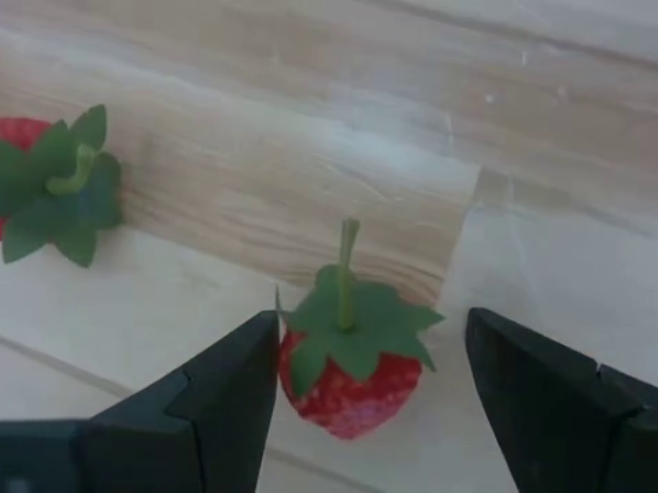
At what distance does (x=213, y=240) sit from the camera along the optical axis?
0.12 metres

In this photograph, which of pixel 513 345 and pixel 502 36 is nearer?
pixel 513 345

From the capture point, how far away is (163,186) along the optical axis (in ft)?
0.42

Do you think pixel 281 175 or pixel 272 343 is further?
pixel 281 175

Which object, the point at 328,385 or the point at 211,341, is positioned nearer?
the point at 328,385

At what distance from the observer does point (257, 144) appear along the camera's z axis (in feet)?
0.40

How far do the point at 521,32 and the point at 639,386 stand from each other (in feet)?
0.29

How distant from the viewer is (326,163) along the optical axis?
0.392 feet

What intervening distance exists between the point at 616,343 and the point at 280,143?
0.327 feet

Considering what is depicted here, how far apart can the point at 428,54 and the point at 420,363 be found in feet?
0.26

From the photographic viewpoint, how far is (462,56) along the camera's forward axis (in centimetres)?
11.4

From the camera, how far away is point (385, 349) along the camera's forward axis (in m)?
0.10

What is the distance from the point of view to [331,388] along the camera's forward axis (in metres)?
0.10

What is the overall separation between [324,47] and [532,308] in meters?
0.09

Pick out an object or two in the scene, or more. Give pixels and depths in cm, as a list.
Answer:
- strawberry (348, 363): 9.9 cm

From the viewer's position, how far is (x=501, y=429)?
8.9cm

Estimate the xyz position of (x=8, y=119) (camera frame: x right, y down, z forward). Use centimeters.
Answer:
(-7.6, -3.0, 10.6)

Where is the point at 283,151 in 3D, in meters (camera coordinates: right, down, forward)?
(-0.012, -0.026, 0.121)
